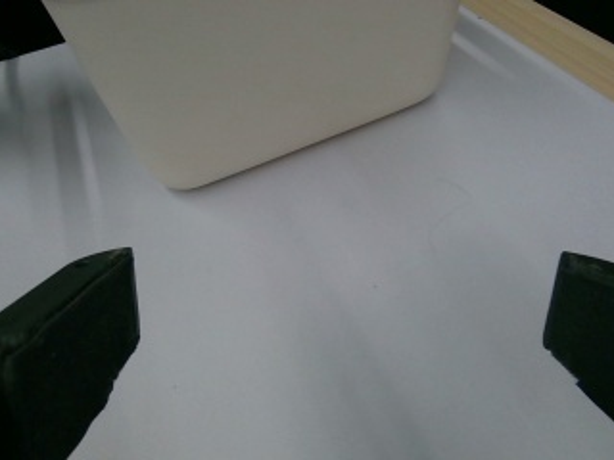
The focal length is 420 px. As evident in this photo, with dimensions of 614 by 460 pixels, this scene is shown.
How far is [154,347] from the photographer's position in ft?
0.78

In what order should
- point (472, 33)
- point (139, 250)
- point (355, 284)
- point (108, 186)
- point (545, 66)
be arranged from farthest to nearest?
point (472, 33), point (545, 66), point (108, 186), point (139, 250), point (355, 284)

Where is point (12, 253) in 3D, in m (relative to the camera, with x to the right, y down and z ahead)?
(-0.206, 0.017, 0.285)

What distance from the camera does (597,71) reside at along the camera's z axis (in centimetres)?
38.5

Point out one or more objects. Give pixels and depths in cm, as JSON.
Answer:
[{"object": "white bin", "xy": [259, 87], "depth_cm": 25.2}]

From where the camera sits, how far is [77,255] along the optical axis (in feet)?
0.92

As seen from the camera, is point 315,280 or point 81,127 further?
point 81,127

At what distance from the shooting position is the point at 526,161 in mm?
297

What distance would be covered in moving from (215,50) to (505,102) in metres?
0.24

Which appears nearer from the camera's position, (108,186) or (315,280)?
(315,280)

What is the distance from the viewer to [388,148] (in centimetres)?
31.4

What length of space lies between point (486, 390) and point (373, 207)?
0.421 ft

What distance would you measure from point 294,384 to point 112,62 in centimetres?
18.9

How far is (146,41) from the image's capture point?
0.666 feet

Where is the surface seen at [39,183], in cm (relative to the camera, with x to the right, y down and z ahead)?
(-21.2, -3.7, 32.3)

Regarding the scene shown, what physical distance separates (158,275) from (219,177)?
81mm

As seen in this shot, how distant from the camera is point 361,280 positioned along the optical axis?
252mm

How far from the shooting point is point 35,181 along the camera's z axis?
1.065 ft
